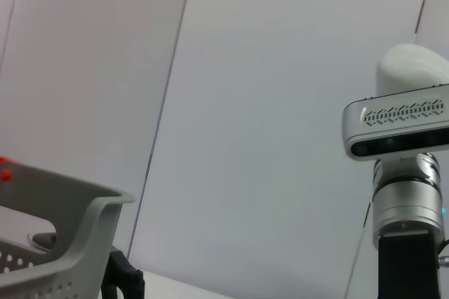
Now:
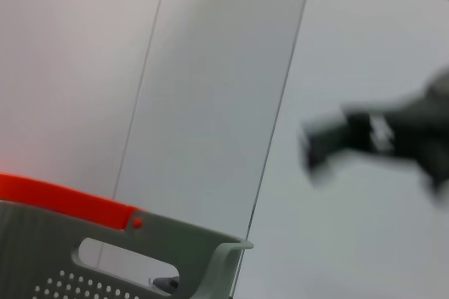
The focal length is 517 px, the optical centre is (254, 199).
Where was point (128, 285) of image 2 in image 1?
[0, 243]
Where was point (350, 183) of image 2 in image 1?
[248, 132]
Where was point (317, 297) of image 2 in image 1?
[216, 246]
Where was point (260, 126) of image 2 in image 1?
[154, 70]
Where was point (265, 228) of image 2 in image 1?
[163, 177]
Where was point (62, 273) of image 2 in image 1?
out of view
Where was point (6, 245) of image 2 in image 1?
out of view
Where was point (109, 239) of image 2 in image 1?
out of view
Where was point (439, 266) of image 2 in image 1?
[331, 212]
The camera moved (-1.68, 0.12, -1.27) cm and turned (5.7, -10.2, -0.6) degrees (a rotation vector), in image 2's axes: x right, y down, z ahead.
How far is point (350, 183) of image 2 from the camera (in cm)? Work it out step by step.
Same point in image 1: (248, 132)
Lens distortion: small
With the camera's turn undone = (248, 132) rotated by (-5.7, 10.2, 0.6) degrees = (341, 184)
Shift in x = 341 - 350 = -9 px, too small to triangulate
Estimated depth ≈ 89.6 cm
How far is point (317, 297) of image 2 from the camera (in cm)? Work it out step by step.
Same point in image 1: (216, 246)
Lens distortion: small
With the camera's turn undone = (216, 246) rotated by (-5.7, 10.2, 0.6) degrees = (308, 299)
Shift in x = 308 - 317 = -9 px, too small to triangulate
Estimated depth ≈ 90.5 cm
